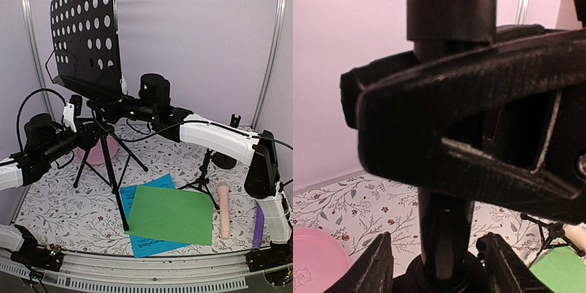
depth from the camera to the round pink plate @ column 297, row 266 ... 12.1 in
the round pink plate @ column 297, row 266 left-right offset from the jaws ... left 10.2 in
